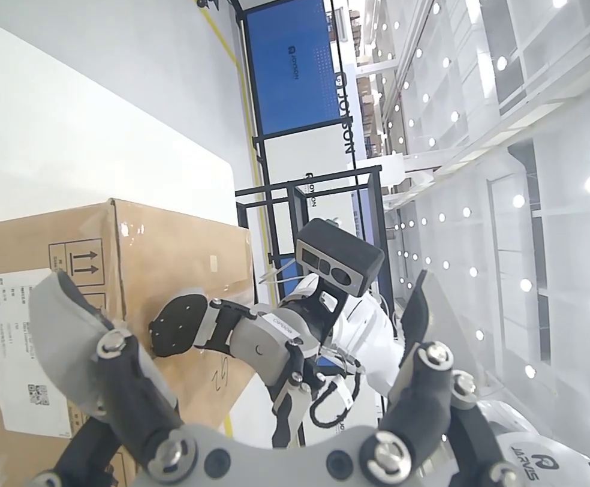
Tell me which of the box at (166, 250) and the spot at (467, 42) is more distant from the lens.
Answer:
spot at (467, 42)
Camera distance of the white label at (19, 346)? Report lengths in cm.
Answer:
19.0
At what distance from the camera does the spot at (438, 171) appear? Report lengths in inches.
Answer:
200.6
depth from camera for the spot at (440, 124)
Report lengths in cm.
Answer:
519.9
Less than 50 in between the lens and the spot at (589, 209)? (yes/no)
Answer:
no
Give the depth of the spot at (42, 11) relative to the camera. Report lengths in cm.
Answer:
94.9
